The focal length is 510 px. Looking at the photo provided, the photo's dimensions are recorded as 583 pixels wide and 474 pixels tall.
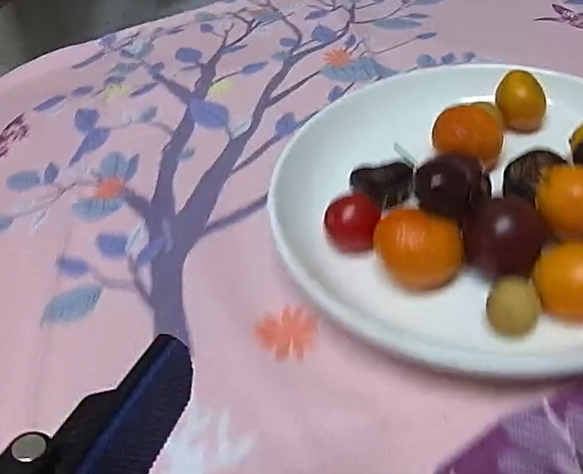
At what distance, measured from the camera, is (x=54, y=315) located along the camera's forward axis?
0.29 metres

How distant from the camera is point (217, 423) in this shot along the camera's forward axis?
0.22m

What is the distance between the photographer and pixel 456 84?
0.35 m

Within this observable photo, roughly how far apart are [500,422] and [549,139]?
207 mm

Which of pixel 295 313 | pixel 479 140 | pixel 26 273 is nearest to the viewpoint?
pixel 295 313

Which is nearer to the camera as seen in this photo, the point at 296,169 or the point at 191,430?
the point at 191,430

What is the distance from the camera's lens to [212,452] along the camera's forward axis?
0.701ft

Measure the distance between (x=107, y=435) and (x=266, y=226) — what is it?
236 millimetres

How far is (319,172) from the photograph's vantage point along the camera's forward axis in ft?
1.02

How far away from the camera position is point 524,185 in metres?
0.26

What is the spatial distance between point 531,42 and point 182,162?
1.105 ft

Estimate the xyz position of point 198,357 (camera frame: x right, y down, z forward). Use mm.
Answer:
(-48, 60, 251)

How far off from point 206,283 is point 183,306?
0.02m

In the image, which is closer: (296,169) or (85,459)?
(85,459)

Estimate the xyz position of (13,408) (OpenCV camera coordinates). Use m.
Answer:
(-0.159, 0.096, 0.246)

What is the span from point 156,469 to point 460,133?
0.801ft

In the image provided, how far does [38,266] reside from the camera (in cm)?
32.4

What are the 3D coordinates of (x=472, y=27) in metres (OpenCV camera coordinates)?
(0.177, -0.211, 0.463)

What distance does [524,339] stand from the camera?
0.21 m

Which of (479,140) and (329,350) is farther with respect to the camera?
(479,140)

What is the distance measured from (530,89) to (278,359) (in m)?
0.24

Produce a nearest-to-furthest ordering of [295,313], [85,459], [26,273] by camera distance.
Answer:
1. [85,459]
2. [295,313]
3. [26,273]

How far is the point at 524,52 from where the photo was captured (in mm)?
412
